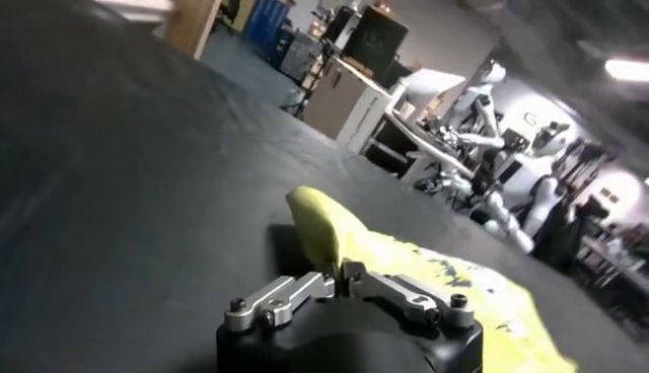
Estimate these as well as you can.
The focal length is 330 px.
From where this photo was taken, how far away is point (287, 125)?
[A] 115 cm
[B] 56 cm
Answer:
B
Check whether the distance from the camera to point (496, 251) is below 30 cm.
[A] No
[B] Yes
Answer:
A
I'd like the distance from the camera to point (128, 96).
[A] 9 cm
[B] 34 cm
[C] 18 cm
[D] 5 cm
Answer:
B
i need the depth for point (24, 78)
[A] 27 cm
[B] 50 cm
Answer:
A
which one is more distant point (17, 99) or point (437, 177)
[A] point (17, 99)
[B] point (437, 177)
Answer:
B
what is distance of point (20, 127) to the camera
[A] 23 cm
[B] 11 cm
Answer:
A
